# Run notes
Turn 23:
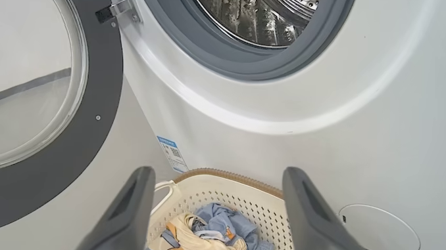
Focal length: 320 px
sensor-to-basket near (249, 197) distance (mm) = 507
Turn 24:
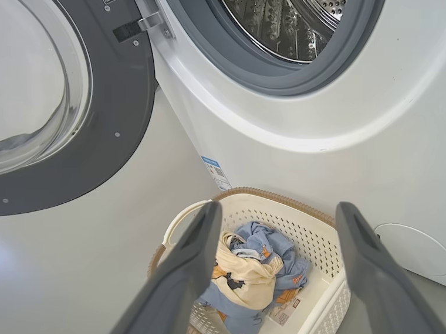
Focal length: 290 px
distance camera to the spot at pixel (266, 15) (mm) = 459
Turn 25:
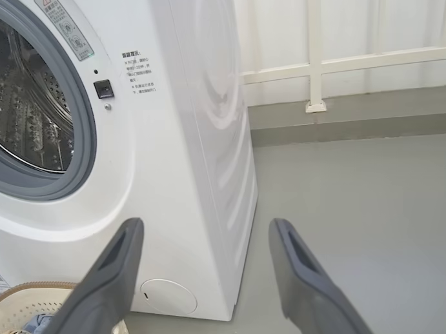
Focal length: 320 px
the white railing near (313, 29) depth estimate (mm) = 959
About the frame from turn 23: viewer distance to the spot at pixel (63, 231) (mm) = 669
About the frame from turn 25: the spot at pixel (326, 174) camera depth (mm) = 891
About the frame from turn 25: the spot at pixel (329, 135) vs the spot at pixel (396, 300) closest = spot at pixel (396, 300)
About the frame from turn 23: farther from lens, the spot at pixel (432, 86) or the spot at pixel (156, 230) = spot at pixel (156, 230)
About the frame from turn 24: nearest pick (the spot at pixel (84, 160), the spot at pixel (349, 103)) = spot at pixel (349, 103)
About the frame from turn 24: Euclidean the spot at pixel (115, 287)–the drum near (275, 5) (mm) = 600
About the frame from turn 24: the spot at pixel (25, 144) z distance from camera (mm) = 445
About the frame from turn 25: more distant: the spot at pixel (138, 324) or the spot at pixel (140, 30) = spot at pixel (138, 324)
